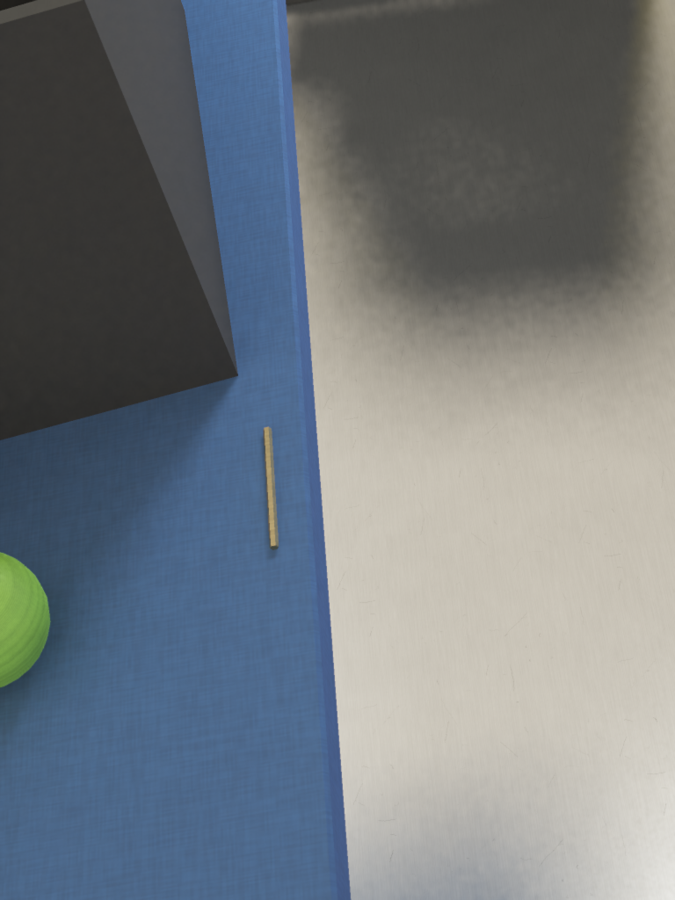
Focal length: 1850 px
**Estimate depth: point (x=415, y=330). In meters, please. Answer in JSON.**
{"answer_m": 2.14}

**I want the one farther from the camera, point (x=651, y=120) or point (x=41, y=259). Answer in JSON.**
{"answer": "point (x=651, y=120)"}

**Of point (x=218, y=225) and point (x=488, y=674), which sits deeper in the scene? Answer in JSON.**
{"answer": "point (x=488, y=674)"}

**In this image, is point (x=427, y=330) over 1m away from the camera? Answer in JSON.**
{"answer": true}

